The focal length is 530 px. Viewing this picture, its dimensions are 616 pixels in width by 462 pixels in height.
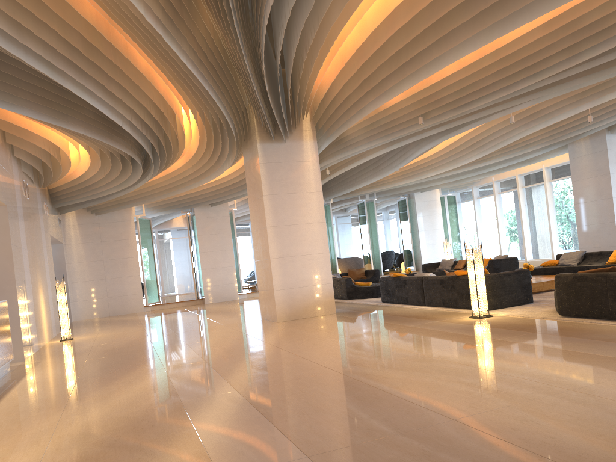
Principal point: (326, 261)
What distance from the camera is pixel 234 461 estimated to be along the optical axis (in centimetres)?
313

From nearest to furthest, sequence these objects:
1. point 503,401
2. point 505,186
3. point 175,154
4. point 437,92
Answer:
1. point 503,401
2. point 437,92
3. point 175,154
4. point 505,186

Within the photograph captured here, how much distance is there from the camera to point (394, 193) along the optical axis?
2217 cm

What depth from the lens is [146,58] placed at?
7.09 m

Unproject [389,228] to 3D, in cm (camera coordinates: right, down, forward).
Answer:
(362, -192, 3060)

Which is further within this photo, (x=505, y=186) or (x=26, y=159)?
(x=505, y=186)

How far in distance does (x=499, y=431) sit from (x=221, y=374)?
136 inches

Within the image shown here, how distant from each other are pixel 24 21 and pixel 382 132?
24.4 ft

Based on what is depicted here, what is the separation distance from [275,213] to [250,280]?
17.7 m

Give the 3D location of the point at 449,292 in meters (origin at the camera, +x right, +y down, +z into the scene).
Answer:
(2.16, 0.53, 9.36)

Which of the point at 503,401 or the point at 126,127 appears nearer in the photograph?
the point at 503,401

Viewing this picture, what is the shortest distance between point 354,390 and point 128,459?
1.86 m

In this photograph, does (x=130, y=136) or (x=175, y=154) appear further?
(x=175, y=154)

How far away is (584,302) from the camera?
6617 mm

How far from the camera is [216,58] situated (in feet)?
23.2

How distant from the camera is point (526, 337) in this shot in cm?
598

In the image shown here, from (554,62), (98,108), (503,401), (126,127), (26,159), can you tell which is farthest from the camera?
(26,159)

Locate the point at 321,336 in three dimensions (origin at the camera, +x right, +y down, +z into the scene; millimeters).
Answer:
(-73, 1097, 7829)

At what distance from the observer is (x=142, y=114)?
848cm

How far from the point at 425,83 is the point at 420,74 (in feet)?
6.04

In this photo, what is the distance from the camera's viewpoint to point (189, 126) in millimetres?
11540

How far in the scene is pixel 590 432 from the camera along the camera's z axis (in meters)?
2.96

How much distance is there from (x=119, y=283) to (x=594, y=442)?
18.0m
